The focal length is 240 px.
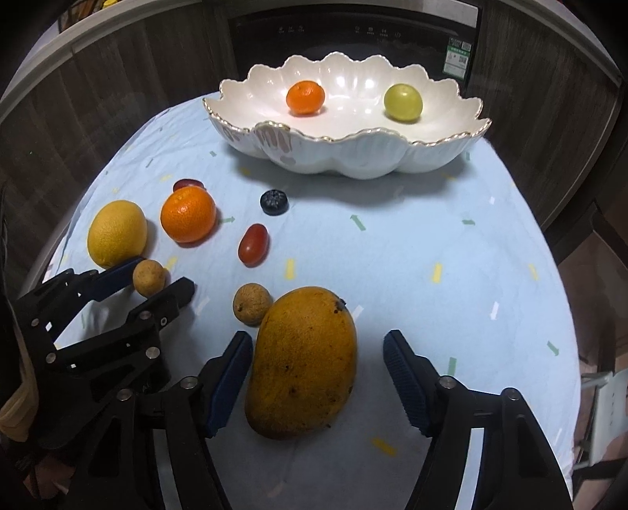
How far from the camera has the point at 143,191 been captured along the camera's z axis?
0.682ft

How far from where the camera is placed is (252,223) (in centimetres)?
17.6

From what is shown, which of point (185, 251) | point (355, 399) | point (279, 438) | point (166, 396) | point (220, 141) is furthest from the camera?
point (220, 141)

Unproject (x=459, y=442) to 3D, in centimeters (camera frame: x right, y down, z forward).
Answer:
(4.0, 4.8, 4.6)

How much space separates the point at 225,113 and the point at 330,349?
234 mm

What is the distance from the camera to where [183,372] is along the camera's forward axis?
0.12 meters

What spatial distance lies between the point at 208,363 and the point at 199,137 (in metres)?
0.29

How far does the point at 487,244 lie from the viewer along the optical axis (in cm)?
15.3

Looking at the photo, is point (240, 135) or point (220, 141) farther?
point (220, 141)

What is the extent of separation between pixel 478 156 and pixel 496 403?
0.26m

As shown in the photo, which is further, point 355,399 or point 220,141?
point 220,141

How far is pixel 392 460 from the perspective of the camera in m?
0.09

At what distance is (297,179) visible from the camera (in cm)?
19.9

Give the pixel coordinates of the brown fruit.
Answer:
(148, 278)

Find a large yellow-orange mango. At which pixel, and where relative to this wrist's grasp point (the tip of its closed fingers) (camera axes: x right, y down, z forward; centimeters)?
(306,360), offset (-0.6, 0.0, -3.5)

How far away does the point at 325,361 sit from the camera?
0.309 feet

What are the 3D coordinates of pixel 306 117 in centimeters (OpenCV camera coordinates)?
(-1.3, -18.3, 24.7)

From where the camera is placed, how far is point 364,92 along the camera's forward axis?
0.27 meters

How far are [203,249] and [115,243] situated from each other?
73 millimetres
